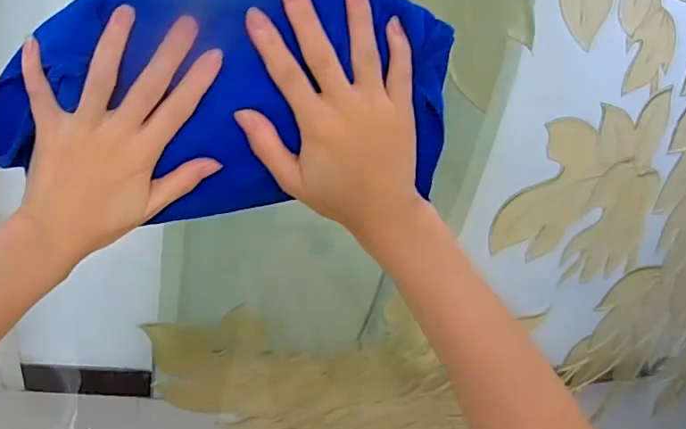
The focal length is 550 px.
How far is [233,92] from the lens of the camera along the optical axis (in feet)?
1.04

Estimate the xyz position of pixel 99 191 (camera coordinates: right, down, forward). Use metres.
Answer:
(-0.143, -0.015, 0.303)

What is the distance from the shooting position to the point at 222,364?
1369mm

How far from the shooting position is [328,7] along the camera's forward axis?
1.000 feet

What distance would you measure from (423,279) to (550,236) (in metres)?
0.19

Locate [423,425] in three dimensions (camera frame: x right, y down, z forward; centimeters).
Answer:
(9.9, 23.3, 58.7)

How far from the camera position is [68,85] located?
0.920 feet

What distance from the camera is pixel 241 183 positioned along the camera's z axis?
34.4 centimetres

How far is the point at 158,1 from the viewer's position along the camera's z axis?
0.28 metres

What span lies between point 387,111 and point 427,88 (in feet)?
0.10

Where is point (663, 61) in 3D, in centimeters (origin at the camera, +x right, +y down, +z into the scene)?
(28.0, -13.0, 40.2)

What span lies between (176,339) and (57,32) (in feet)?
3.98

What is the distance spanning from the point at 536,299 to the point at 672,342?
0.32m

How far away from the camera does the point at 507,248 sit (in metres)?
0.47

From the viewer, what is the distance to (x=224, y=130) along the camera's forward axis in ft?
1.07

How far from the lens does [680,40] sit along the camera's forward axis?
0.40 meters
